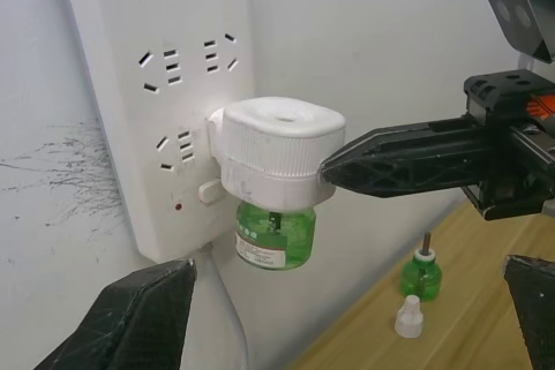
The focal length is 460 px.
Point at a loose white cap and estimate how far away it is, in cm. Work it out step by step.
Position in the image: (410, 317)
Edge pixels: (409, 295), (409, 338)
Span in pixels = 338 - 295 = 43 px
Real span ≈ 3.6 cm
Distance from the camera = focal length · real span / span in pixels = 460 · 3.6 / 43 = 38.5 cm
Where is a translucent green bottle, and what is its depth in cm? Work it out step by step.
Position in the image: (275, 233)
Edge pixels: (237, 233), (312, 241)
Span in pixels = √((312 - 237)² + (241 - 233)²) = 75 px
Real span ≈ 3.7 cm
Distance from the camera = focal length · real span / span in pixels = 460 · 3.7 / 75 = 22.7 cm
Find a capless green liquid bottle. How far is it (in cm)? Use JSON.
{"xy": [419, 279], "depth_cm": 42.3}
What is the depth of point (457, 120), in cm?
20.8
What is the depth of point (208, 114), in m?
0.213
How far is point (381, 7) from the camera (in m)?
0.343
